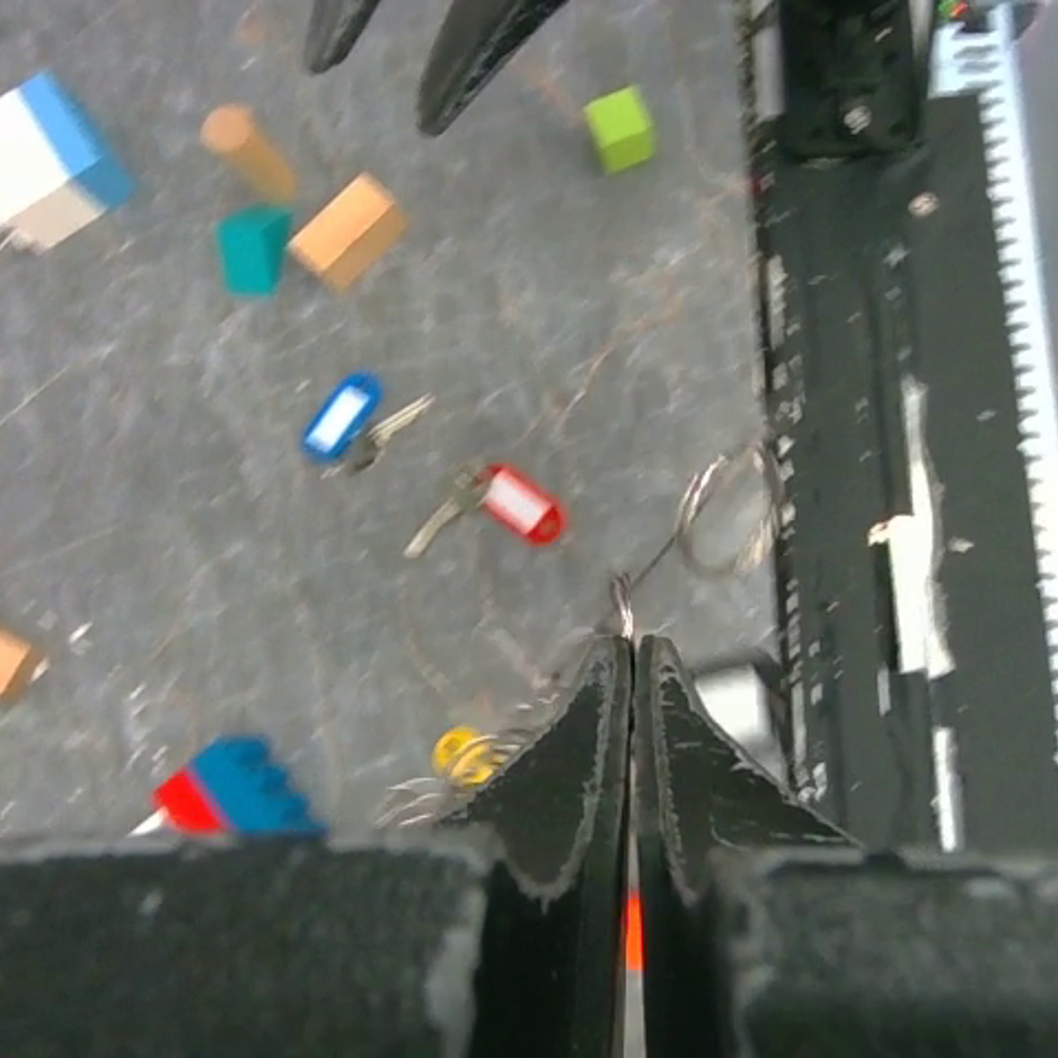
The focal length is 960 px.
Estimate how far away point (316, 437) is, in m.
0.457
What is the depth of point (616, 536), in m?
0.444
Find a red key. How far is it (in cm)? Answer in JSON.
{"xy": [516, 501], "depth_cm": 44.5}
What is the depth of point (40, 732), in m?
0.443
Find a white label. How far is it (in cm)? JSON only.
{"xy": [329, 430], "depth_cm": 45.6}
